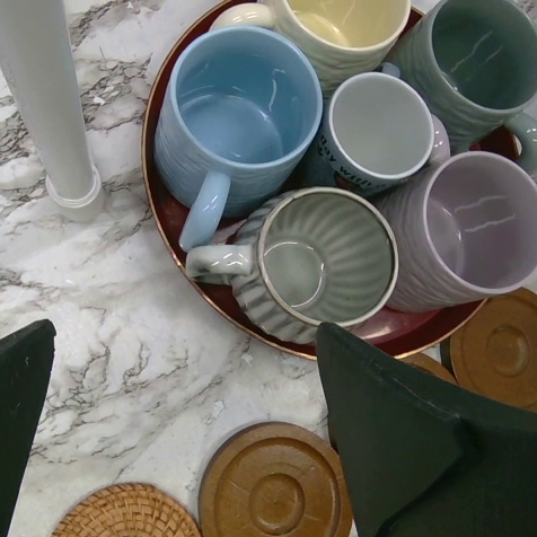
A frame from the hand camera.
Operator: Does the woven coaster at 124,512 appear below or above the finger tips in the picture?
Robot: below
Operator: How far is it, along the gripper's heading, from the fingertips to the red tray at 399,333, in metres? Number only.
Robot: 0.10
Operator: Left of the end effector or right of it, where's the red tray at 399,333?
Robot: right
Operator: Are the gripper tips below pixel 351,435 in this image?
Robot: no
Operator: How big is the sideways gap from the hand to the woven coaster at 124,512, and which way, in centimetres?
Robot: left 5
